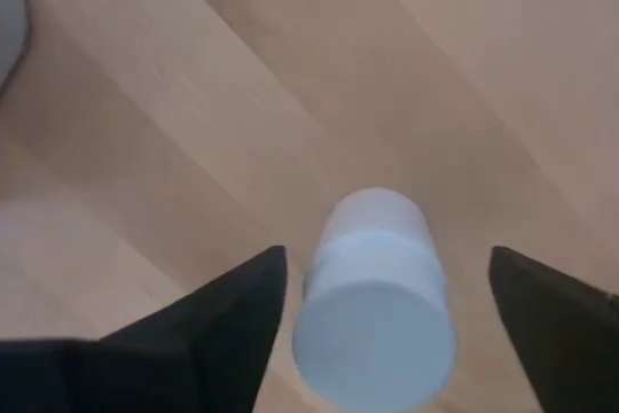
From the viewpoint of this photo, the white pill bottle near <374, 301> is 0.078 metres away.
